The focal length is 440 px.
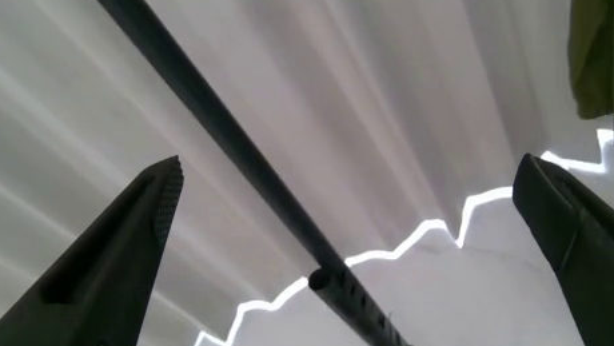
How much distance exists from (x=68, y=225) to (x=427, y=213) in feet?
3.04

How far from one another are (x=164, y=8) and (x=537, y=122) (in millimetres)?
907

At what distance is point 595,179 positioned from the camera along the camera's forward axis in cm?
109.3

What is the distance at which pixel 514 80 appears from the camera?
3.283 feet

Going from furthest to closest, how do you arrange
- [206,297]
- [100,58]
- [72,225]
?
[206,297]
[72,225]
[100,58]

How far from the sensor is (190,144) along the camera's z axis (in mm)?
953

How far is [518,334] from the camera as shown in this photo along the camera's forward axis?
954mm

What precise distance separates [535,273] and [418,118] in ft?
1.55

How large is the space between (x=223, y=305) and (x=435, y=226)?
2.232 feet

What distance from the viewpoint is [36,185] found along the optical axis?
3.115ft

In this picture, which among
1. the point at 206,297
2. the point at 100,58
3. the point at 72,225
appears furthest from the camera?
the point at 206,297

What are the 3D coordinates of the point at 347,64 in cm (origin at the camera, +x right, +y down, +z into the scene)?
(8.7, -22.9, 92.4)

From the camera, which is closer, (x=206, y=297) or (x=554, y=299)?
(x=554, y=299)

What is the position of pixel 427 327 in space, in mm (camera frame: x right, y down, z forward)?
(303, 389, 1069)

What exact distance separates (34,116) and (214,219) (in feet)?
1.48

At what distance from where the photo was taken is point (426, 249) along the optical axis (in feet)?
4.05

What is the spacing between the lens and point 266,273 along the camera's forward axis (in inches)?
49.14

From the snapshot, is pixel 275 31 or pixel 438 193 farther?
pixel 438 193

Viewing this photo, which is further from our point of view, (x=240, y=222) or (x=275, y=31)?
(x=240, y=222)

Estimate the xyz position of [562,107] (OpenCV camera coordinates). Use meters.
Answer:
(0.640, -0.163, 1.068)

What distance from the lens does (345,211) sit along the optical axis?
3.876ft

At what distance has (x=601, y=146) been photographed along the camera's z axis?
111.9 centimetres

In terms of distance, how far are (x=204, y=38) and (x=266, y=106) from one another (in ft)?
0.63
